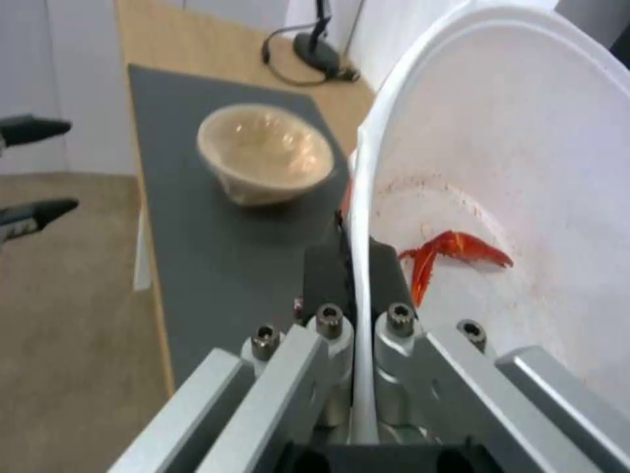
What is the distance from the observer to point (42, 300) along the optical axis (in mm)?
1068

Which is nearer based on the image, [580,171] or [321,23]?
[580,171]

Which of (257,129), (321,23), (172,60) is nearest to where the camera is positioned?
(257,129)

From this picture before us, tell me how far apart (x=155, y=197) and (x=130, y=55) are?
308 mm

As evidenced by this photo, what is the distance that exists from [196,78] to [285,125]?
0.254m

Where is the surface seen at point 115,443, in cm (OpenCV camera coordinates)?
(-59.1, 46.3, 93.8)

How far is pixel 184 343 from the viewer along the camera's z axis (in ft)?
1.219

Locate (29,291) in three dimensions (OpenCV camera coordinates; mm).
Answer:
(-965, 141, 1072)

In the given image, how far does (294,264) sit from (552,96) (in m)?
0.365

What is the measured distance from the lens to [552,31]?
165mm

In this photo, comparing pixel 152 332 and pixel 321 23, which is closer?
pixel 321 23

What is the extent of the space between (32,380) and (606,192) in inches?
51.78

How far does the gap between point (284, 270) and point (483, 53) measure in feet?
1.171

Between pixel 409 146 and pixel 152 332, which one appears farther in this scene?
pixel 152 332

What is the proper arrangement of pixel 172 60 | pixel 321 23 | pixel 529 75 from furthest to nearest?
1. pixel 321 23
2. pixel 172 60
3. pixel 529 75

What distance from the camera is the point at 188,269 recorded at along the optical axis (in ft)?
1.396

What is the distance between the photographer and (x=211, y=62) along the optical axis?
0.730 m

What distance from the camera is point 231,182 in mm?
440

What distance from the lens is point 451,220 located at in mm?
206

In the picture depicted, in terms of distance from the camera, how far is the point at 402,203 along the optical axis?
195 mm

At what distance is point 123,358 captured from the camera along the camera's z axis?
1.064 metres

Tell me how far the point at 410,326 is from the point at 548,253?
17.5 centimetres

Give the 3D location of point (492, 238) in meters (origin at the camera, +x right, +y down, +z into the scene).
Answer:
(0.120, 0.001, 0.214)
